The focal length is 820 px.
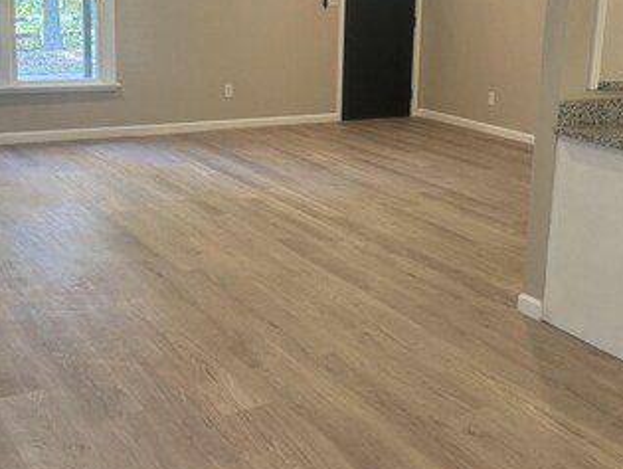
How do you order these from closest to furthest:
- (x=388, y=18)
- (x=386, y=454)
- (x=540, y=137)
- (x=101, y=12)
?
(x=386, y=454), (x=540, y=137), (x=101, y=12), (x=388, y=18)

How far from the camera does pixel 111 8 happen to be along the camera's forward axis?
23.1 ft

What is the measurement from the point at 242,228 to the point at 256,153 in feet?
7.18

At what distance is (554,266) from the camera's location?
3481mm

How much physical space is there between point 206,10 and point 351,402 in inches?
214

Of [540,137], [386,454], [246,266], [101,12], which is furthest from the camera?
[101,12]

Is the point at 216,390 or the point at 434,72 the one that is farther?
the point at 434,72

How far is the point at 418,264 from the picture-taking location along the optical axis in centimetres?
427

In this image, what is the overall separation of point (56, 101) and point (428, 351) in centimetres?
489

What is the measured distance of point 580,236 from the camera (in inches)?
131

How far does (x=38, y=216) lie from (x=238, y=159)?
6.70ft

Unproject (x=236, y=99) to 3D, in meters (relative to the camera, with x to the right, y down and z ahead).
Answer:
(-0.73, -1.31, 7.90)

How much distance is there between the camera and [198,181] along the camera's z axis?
19.3ft

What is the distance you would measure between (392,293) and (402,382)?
0.87 metres

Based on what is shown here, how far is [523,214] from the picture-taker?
5220 millimetres

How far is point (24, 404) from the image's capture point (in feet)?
9.35

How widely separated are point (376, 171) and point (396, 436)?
151 inches

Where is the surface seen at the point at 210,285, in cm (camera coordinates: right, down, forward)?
(-47, 23, 391)

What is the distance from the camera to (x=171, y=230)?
15.5 ft

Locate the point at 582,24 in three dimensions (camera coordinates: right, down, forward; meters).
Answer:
(1.11, -0.86, 3.24)

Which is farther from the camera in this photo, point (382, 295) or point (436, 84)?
point (436, 84)

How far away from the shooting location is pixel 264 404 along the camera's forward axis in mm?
2861

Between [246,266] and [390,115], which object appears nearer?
[246,266]
